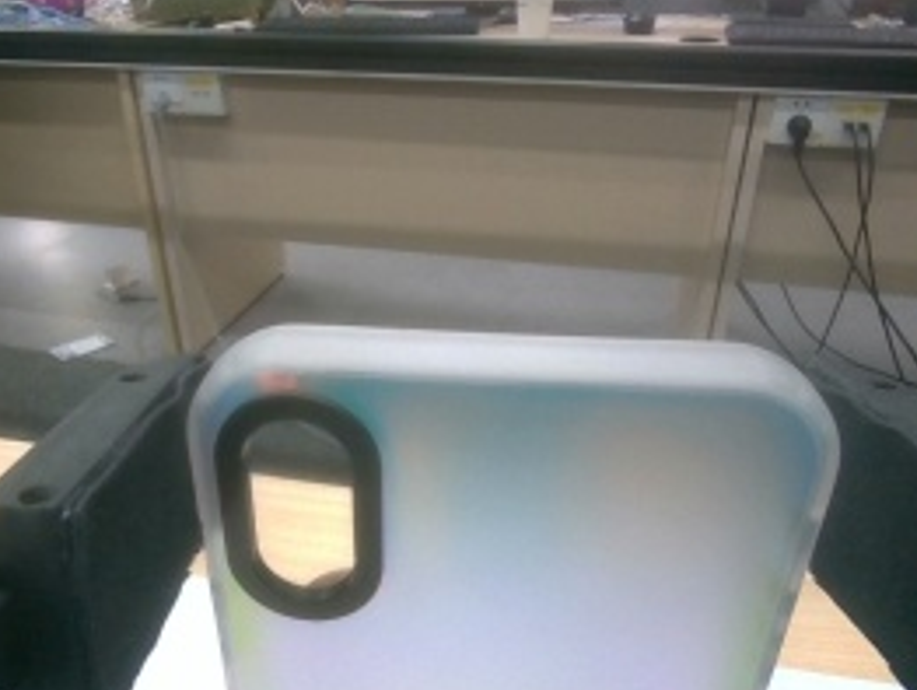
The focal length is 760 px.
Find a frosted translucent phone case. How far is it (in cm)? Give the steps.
Location: (607, 471)
Edge pixels: (208, 544), (810, 544)
Size in pixels = 810 − 208 = 602 px
Actual size ≈ 6.5 cm
Depth = focal length × actual size ÷ size in pixels = 760 × 6.5 ÷ 602 = 8.2 cm
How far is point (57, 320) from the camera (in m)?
2.018
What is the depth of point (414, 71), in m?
1.019
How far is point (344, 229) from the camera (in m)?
1.618
